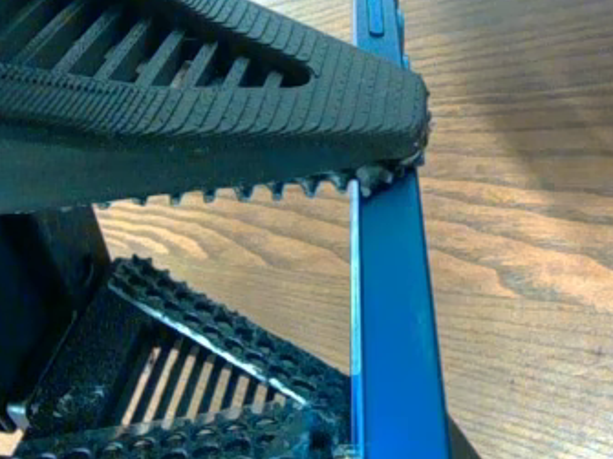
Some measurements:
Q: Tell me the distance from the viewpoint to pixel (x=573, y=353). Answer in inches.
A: About 8.6 in.
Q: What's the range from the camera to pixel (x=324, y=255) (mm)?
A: About 339 mm.
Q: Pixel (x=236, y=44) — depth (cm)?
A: About 7.5 cm.
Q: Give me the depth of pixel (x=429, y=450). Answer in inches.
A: About 2.2 in.
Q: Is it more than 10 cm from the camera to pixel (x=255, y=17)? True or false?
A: False.
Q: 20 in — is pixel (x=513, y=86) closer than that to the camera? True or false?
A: True.
